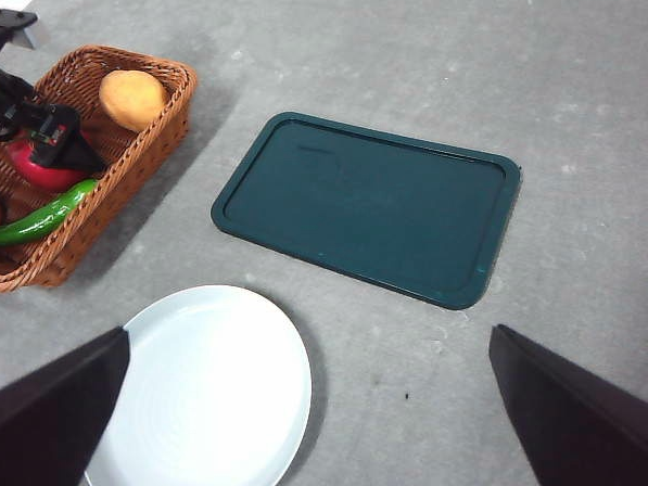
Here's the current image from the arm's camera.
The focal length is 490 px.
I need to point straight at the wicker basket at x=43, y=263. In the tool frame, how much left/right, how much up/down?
22.5 centimeters to the left; 10.9 centimeters down
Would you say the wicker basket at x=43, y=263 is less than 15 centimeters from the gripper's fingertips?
no
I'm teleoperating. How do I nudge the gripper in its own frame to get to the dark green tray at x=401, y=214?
8.4 centimeters to the right; 8.2 centimeters down; 31.7 centimeters forward
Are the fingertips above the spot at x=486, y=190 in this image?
no
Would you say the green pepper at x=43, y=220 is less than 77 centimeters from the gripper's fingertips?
yes
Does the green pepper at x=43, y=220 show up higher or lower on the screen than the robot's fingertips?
higher
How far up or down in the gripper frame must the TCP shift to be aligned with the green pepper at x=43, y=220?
9.7 centimeters down
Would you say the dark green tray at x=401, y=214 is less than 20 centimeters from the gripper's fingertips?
no
